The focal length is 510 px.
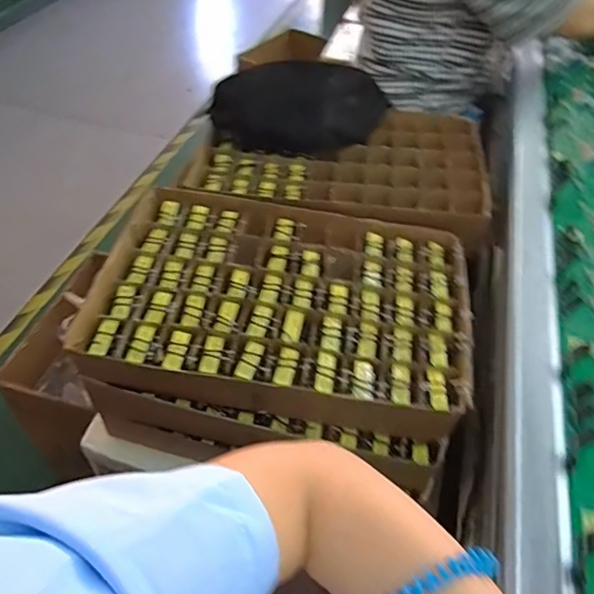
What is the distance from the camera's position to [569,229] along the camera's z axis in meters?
0.61

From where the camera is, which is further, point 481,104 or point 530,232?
point 481,104

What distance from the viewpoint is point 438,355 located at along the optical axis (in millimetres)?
525

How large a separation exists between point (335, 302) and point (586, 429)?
0.869ft

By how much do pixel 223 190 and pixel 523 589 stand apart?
0.54m

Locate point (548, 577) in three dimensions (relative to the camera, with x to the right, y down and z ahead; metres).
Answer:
(0.178, 0.198, 0.362)

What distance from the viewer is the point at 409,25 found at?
0.99 m

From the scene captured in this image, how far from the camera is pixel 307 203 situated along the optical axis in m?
0.67

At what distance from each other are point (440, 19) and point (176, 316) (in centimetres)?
80.8

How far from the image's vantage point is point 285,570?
271 mm

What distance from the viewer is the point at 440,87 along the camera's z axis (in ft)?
3.41

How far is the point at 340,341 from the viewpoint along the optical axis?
1.749 ft

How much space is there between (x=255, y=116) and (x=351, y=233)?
241mm

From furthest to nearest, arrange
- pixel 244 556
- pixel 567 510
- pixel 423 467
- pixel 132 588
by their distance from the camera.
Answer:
pixel 423 467, pixel 567 510, pixel 244 556, pixel 132 588

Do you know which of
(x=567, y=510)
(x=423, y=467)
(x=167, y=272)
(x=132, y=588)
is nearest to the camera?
(x=132, y=588)

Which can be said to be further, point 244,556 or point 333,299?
point 333,299

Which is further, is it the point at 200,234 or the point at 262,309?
the point at 200,234

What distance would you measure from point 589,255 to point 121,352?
53.2 centimetres

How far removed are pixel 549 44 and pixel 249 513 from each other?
43.79 inches

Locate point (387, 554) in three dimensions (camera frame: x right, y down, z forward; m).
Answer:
(0.044, 0.126, 0.252)

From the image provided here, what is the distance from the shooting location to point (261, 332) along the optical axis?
21.13 inches

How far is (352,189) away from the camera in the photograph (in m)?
0.67

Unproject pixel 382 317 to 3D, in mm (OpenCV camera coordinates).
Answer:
(93, 23, 557)
